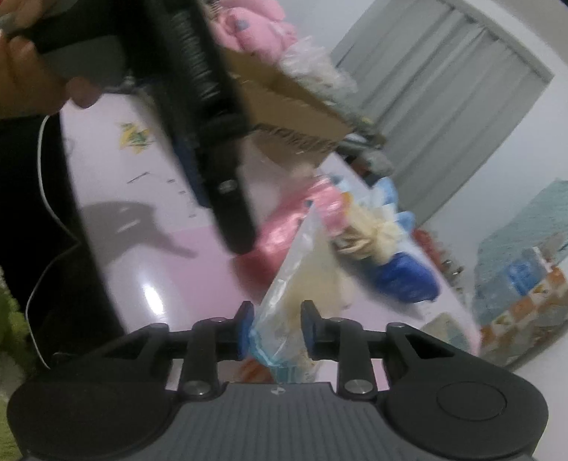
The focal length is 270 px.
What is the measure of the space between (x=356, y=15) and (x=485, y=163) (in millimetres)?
2068

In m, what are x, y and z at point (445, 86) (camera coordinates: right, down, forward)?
(1.688, -1.524, 2.251)

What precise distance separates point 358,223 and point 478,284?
1.86 meters

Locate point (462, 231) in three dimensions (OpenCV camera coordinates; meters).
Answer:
(1.705, -0.011, 2.262)

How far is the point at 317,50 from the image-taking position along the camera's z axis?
83.2 centimetres

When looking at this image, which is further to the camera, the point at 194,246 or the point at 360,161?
the point at 360,161

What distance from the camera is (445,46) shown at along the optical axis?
6.978 ft

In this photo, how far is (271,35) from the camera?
2.446 ft

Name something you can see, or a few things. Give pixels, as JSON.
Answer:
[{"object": "swab packet", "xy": [301, 284]}]

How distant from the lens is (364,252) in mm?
308

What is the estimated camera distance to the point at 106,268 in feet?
0.52

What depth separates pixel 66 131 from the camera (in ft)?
0.69

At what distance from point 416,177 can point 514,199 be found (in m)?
1.08

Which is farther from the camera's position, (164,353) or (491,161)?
(491,161)

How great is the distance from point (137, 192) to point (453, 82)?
123.17 inches

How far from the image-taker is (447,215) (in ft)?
7.85

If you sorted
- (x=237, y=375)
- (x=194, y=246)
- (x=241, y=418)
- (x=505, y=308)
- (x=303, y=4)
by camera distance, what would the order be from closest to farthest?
(x=241, y=418) → (x=237, y=375) → (x=194, y=246) → (x=505, y=308) → (x=303, y=4)

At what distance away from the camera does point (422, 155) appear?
2551 mm
